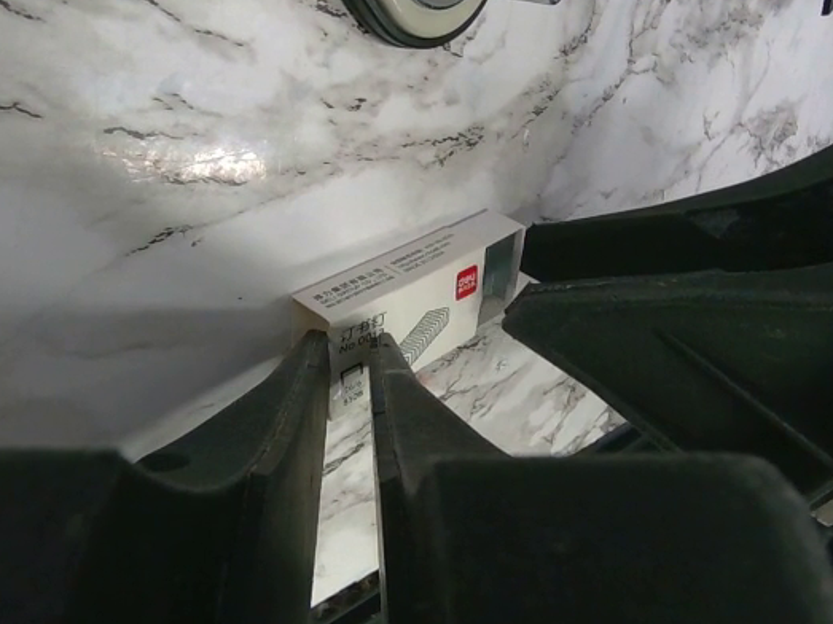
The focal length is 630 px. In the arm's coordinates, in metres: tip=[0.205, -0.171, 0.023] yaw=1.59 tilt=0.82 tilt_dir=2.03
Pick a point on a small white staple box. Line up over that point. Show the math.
Small white staple box: at (437, 287)
Spot straight below the gripper: (348, 345)
Gap right in the image ~ 0.027 m
Gap up in the image ~ 0.005 m
Image right, in the arm's axes = (cos(yaw), sin(yaw)) = (cos(1.59), sin(1.59)) = (-0.019, 1.000)
Image up, in the arm's axes = (-sin(yaw), cos(yaw)) = (-1.000, -0.019)
Move = gap right * image right + gap up * image up = 0.027 * (-0.019, 1.000) + 0.005 * (-1.000, -0.019) = (-0.006, 0.027) m
Goal = tip + move = (0.205, -0.171) + (-0.006, 0.027) = (0.199, -0.144) m
Distance to move = sqrt((-0.006)**2 + 0.027**2) = 0.028 m
Lined up to begin with (within 0.02 m)? 0.028 >= 0.02, so no
